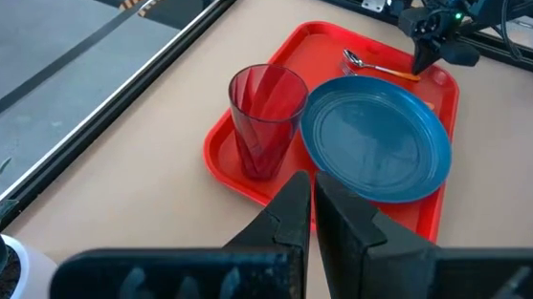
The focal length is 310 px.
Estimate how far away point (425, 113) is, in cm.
54.6
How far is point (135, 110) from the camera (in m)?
0.513
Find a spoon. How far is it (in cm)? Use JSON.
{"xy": [352, 58], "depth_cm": 65.5}
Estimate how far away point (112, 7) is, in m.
2.044
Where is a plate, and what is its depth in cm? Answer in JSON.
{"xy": [375, 139], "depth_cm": 52.6}
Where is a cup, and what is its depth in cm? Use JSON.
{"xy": [267, 89], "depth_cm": 39.2}
